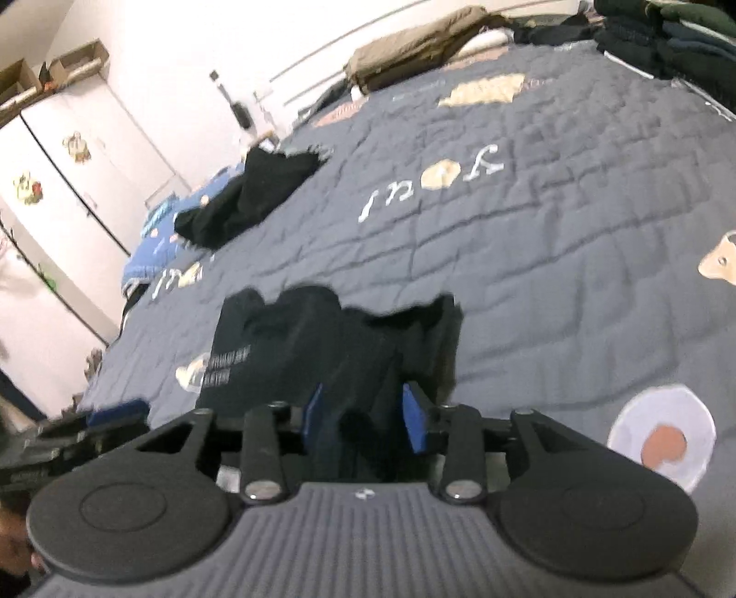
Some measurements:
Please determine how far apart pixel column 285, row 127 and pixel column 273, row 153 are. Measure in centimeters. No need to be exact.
roughly 130cm
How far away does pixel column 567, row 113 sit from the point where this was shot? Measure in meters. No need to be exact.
roughly 0.37m
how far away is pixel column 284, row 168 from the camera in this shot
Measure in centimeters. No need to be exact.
roughly 66cm
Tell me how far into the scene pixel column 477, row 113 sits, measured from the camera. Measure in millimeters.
roughly 529mm
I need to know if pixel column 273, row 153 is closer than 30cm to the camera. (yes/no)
no
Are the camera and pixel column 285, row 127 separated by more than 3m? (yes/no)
no
